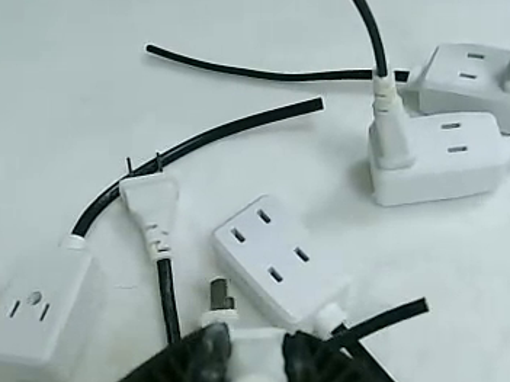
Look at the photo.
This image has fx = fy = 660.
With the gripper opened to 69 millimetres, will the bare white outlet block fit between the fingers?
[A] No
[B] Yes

B

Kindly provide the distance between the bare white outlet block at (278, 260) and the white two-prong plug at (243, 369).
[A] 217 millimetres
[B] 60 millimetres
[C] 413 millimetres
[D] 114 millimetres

D

